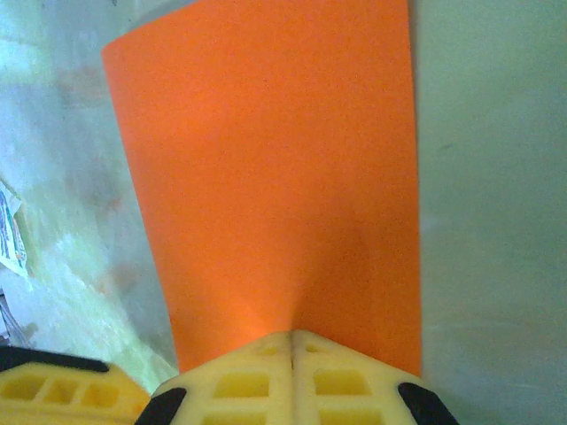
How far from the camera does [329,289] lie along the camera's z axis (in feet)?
0.269

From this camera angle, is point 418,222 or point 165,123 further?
point 165,123

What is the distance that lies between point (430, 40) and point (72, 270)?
0.250 meters

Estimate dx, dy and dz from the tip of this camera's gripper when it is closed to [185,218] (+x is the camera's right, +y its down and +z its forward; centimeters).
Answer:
(-3.5, -3.5, 2.3)

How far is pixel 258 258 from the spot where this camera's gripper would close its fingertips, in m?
0.026

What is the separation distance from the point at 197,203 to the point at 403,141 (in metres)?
0.069

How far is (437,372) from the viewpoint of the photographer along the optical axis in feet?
0.226

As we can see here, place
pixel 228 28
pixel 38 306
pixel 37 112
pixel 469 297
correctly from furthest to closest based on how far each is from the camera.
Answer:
pixel 38 306, pixel 37 112, pixel 228 28, pixel 469 297

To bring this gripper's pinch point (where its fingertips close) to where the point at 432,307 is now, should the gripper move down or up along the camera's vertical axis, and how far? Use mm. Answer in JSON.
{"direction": "up", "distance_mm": 18}

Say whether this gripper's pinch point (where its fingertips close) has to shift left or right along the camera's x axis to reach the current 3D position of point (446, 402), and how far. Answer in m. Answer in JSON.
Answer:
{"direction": "right", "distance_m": 0.031}

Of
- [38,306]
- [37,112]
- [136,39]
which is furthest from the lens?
[38,306]

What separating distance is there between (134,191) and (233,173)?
64mm

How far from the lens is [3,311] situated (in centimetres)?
58.0

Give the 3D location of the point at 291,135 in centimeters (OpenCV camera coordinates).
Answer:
(0.1, -1.8, 7.8)

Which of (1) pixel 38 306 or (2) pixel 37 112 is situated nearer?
(2) pixel 37 112

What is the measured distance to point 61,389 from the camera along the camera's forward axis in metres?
0.119

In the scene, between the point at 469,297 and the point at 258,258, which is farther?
the point at 258,258

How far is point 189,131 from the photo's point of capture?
0.103m

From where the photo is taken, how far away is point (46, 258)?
26.9 cm

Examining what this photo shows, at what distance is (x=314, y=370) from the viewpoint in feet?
0.229

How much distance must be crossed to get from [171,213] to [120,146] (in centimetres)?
3.9

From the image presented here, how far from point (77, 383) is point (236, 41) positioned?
0.408 ft

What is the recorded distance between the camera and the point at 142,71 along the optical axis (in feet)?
0.365

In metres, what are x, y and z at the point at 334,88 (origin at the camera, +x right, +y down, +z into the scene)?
(0.010, -0.025, 0.068)

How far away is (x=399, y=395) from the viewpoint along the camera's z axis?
60 millimetres

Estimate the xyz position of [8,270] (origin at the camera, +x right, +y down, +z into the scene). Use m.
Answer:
(-0.343, 0.071, 0.421)

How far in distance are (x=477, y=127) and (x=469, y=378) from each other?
0.046 m
